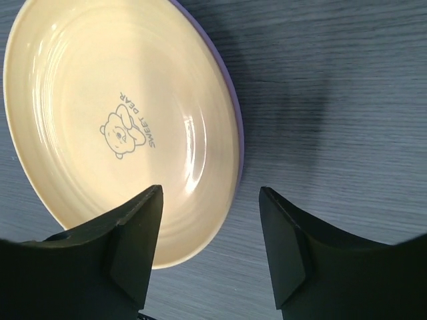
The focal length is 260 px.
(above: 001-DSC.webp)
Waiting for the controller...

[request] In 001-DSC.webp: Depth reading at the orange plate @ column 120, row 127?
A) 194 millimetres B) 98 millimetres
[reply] A) 194 millimetres
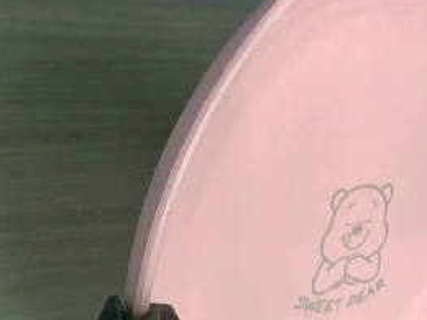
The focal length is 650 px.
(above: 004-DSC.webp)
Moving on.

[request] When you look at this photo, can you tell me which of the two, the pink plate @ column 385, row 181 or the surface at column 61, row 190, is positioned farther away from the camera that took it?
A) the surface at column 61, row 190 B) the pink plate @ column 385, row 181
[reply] A) the surface at column 61, row 190
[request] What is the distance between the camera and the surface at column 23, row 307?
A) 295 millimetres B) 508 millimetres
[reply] A) 295 millimetres
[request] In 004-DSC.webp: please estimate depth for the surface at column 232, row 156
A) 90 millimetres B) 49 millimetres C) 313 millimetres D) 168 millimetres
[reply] D) 168 millimetres
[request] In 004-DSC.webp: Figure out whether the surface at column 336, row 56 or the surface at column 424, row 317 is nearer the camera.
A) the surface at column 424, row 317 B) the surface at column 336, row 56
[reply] B) the surface at column 336, row 56
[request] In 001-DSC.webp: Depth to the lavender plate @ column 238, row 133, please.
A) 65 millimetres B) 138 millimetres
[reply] B) 138 millimetres
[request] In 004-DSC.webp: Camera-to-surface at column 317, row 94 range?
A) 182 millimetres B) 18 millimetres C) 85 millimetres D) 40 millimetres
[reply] A) 182 millimetres
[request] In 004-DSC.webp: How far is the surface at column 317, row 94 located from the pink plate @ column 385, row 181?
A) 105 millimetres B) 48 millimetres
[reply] B) 48 millimetres
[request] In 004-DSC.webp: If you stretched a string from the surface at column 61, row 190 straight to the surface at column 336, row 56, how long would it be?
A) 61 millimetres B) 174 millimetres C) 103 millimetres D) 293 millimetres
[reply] B) 174 millimetres
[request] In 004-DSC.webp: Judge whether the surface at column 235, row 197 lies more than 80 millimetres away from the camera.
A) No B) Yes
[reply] B) Yes
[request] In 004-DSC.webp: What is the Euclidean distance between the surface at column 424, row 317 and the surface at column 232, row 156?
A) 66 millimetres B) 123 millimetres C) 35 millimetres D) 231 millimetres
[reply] B) 123 millimetres
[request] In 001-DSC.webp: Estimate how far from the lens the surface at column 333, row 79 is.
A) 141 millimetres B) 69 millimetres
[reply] A) 141 millimetres
